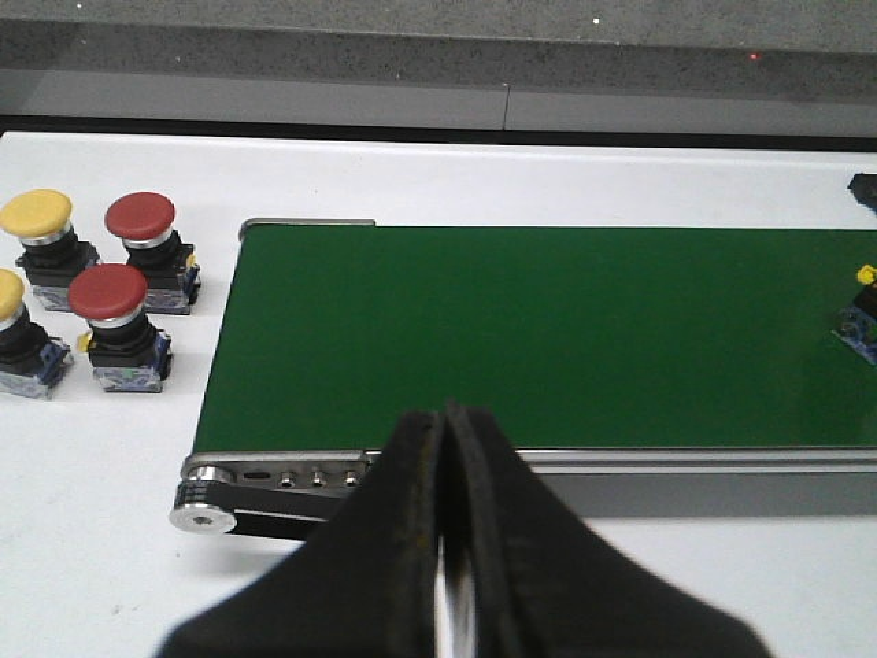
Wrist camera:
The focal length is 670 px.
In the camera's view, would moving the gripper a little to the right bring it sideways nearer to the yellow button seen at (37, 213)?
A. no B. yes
A.

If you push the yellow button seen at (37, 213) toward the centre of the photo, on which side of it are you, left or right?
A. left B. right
A.

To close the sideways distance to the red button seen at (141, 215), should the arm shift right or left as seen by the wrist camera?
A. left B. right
A.

